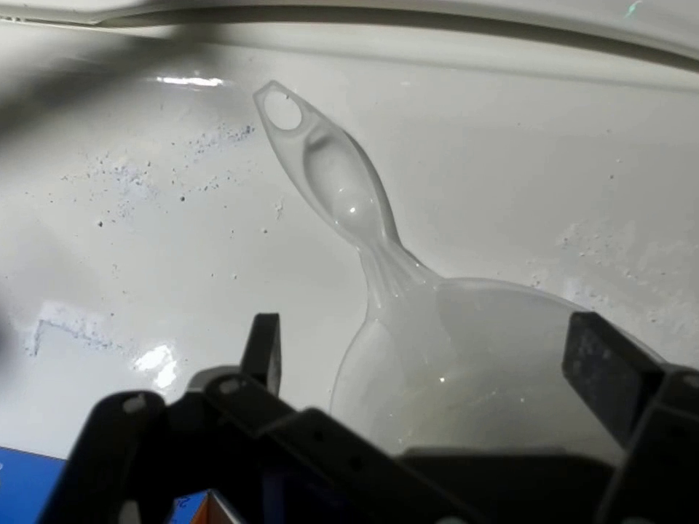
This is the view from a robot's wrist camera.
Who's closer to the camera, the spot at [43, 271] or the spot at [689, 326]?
the spot at [689, 326]

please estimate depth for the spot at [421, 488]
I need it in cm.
about 7.7 cm

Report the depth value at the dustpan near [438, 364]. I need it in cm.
about 28.6 cm

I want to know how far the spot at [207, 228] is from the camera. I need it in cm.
about 29.7 cm

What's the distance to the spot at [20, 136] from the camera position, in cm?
about 30.3 cm

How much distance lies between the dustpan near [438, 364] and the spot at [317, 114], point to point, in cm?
about 14.5 cm

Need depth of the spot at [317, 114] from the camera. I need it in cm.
about 27.3 cm

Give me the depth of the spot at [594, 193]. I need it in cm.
about 26.5 cm

